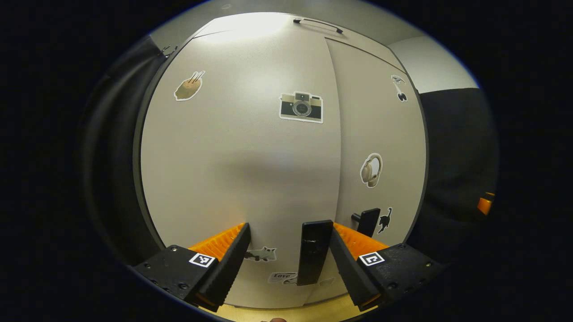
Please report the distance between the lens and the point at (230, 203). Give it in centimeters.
13.5cm
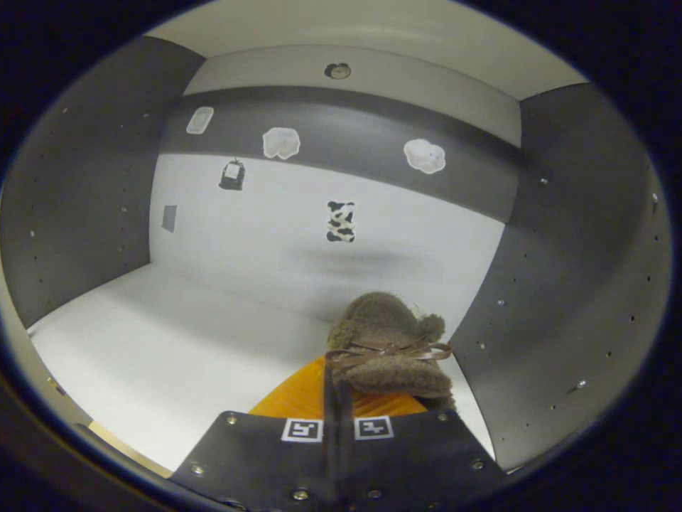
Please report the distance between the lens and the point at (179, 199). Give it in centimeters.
24.8cm
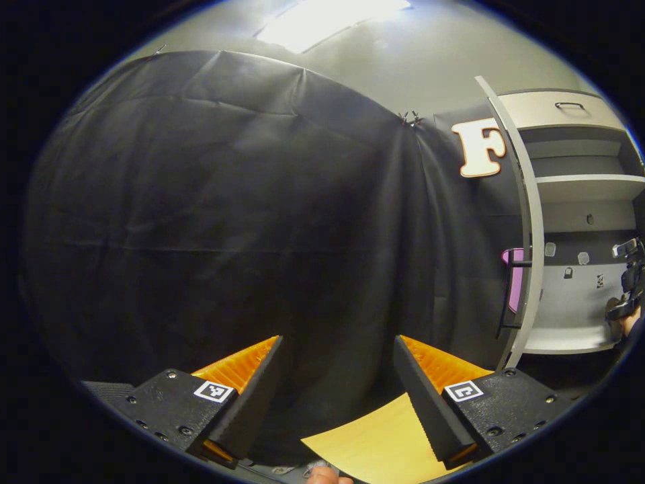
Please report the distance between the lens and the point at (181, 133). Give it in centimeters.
29.4cm
